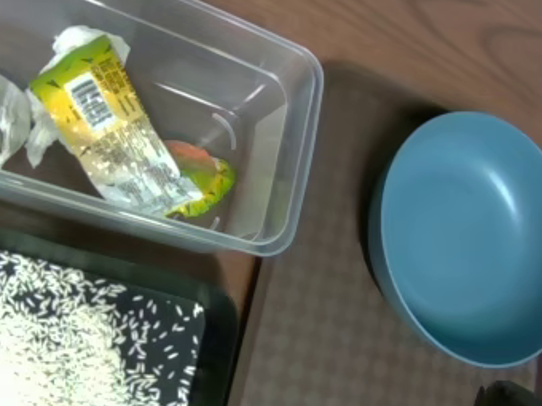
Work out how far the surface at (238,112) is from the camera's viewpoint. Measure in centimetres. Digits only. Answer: 39.8
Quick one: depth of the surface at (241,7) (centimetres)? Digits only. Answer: 43.0
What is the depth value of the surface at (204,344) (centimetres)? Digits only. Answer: 35.8
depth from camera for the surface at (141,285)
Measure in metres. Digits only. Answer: 0.348
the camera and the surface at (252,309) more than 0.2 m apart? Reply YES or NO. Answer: YES
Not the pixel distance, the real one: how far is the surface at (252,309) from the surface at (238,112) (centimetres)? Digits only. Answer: 14.9
